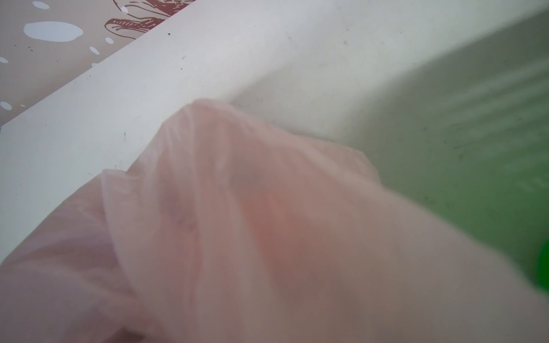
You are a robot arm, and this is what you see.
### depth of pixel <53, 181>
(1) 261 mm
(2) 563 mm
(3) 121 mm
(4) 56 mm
(1) 261 mm

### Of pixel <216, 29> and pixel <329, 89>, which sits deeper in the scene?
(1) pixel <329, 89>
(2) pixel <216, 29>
(2) pixel <216, 29>

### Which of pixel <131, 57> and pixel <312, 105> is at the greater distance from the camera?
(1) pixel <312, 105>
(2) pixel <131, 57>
(2) pixel <131, 57>

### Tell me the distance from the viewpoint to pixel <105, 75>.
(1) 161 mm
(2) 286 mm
(2) 286 mm

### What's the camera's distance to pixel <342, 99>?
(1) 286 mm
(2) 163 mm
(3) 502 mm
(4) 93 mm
(2) 163 mm

